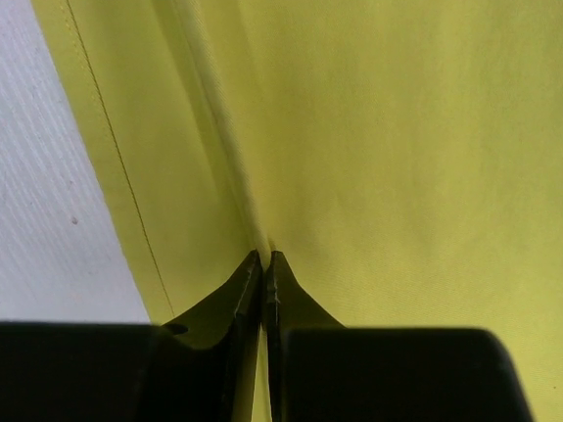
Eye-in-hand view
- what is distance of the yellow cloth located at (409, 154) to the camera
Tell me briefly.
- 137mm or so.
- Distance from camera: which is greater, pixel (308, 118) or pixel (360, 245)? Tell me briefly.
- Farther: pixel (360, 245)
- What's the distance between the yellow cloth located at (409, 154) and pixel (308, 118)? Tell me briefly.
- Somewhere around 38mm.
